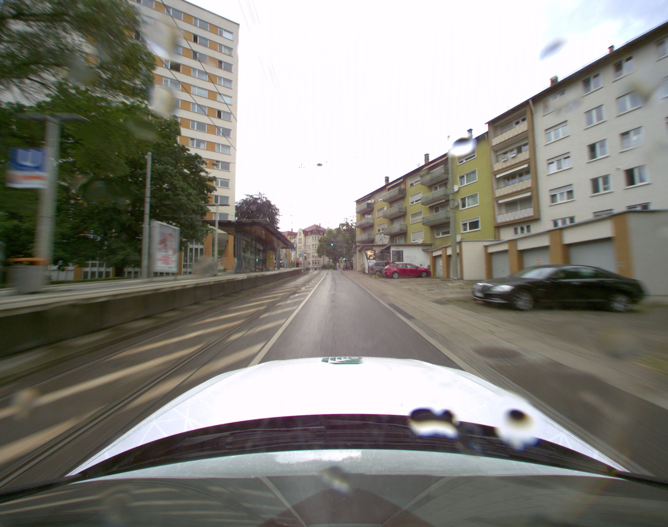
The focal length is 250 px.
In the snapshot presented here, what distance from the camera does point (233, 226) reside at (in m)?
17.5

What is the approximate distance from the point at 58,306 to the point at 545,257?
2010 cm

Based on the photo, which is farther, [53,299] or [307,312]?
[307,312]

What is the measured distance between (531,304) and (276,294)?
9.92m

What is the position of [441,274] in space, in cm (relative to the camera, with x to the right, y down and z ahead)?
(905, 106, 2192)

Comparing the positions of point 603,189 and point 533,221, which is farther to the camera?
point 533,221

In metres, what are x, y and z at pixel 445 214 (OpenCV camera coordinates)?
(12.90, -5.69, 30.13)

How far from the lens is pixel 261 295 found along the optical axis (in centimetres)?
1163

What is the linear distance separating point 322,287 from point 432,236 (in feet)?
74.0

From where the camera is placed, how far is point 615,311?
7.82 meters

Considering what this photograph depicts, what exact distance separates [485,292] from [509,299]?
0.72m

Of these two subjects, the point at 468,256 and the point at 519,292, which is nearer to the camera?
the point at 519,292

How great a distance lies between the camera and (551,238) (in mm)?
13748

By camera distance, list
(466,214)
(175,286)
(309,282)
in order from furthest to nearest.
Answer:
1. (466,214)
2. (309,282)
3. (175,286)

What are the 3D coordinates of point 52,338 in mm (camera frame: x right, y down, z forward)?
(-5192, 1376, 4531)

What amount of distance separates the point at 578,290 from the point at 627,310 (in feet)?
6.29

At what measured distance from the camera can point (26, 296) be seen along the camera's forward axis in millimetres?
4172

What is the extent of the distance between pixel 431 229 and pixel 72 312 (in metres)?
34.0

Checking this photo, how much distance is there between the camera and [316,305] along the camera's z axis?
892cm

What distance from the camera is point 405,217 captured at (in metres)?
37.8

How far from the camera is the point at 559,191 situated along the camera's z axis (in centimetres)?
2168

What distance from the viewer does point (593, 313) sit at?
24.2 ft

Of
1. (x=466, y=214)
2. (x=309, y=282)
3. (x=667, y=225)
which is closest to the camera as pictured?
(x=667, y=225)
